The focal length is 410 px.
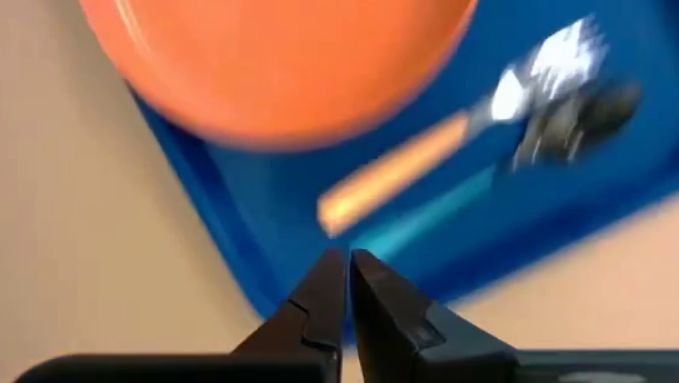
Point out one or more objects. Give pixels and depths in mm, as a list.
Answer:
- orange-handled fork [412, 167]: 298 mm
- tray floor [294, 217]: 304 mm
- teal-handled spoon [437, 214]: 307 mm
- plate [281, 54]: 261 mm

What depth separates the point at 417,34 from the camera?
25.4cm

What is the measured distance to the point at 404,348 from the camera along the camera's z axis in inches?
2.37

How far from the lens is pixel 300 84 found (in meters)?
0.26

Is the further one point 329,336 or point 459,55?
point 459,55

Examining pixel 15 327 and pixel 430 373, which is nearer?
pixel 430 373

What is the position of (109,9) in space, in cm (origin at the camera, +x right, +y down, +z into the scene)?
(-14.0, -11.1, 24.0)

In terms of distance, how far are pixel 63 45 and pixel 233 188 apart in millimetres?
160

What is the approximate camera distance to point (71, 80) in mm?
288

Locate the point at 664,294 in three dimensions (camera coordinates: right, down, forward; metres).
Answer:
(0.251, 0.080, 0.322)

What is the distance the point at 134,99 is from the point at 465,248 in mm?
268

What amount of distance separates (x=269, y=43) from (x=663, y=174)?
293mm

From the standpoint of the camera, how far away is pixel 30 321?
0.31 metres

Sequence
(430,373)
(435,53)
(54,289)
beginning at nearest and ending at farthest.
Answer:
(430,373)
(435,53)
(54,289)

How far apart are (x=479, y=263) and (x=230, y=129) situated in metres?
0.20

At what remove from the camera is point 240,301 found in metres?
0.31

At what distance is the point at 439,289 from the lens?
30.5 centimetres

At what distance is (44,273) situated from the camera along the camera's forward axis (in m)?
0.31
